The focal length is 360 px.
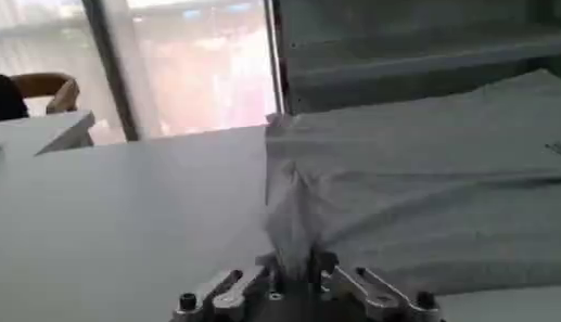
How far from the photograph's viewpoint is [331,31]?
1287mm

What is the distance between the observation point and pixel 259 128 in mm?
440

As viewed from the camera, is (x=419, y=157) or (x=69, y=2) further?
(x=69, y=2)

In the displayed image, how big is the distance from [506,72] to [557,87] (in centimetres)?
106.0

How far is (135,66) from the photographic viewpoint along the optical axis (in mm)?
1526

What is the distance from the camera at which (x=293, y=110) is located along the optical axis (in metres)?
1.374

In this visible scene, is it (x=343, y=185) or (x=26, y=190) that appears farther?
(x=26, y=190)

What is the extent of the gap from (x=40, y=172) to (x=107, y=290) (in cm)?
25.0

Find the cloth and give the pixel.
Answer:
(294, 232)

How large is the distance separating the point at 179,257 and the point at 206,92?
140.0 cm

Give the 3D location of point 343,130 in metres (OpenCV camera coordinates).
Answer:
(0.070, -0.033, 0.403)

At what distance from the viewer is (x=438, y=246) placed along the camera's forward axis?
225mm

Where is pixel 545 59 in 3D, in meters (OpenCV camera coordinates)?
(0.937, -0.360, 1.290)

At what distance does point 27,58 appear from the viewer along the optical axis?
151.6 cm

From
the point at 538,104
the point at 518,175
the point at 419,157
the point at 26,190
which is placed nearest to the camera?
the point at 518,175

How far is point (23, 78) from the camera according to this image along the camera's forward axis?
4.541ft

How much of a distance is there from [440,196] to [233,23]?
1.340 m

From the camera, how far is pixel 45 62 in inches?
60.15
